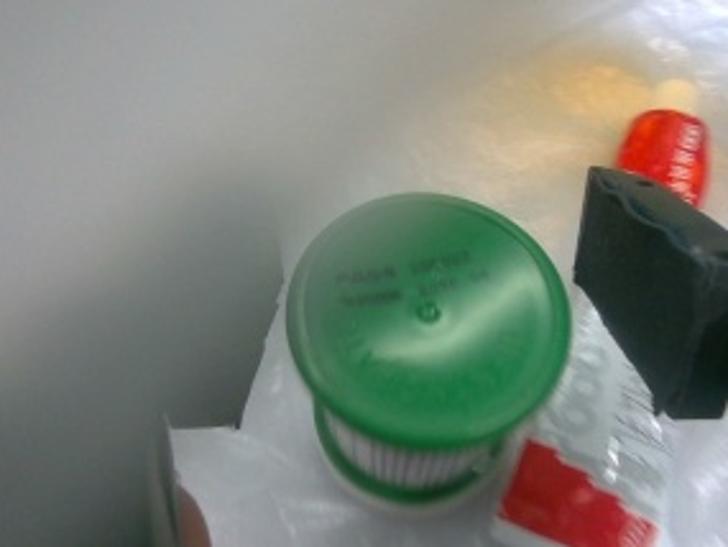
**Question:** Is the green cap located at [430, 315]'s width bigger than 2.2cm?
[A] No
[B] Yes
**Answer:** B

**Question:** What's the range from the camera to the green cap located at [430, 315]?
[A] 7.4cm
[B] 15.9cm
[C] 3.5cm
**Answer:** A

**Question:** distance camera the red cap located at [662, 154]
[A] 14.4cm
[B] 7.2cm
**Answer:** A

